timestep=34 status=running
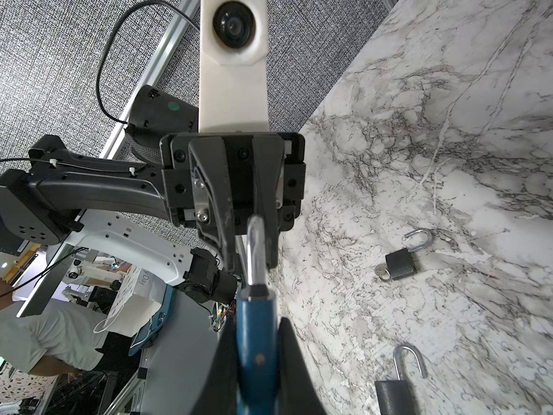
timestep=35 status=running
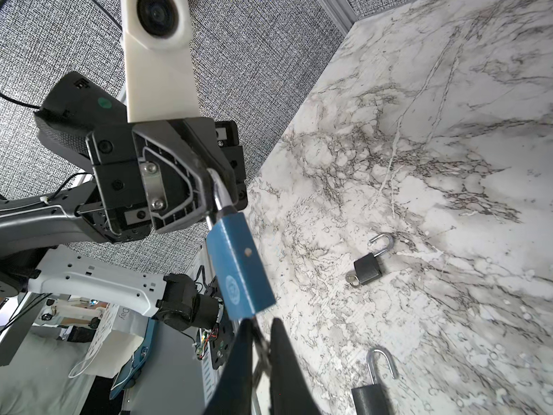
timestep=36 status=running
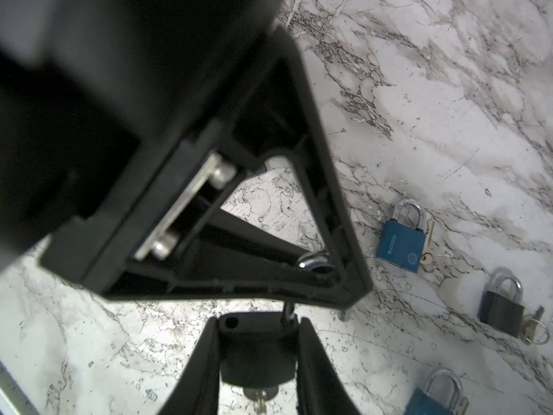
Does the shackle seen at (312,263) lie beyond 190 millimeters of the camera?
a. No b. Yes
a
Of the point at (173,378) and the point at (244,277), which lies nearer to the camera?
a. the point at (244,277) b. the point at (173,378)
a
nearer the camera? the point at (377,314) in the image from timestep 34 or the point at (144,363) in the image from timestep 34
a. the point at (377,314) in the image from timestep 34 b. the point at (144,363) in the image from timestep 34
a
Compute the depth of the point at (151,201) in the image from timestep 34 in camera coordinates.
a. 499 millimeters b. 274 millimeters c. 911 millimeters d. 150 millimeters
b
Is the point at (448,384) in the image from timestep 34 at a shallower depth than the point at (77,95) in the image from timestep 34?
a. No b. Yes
b
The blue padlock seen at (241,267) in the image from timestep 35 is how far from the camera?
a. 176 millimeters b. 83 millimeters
b
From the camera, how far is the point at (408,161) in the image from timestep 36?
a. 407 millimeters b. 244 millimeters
b
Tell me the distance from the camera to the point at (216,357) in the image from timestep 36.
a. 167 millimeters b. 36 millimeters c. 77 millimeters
c
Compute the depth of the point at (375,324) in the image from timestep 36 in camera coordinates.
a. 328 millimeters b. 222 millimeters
b
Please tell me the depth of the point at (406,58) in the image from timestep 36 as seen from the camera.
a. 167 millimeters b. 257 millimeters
b
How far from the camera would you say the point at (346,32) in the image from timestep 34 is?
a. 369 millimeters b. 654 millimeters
b
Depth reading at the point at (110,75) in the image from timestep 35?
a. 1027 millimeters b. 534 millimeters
b
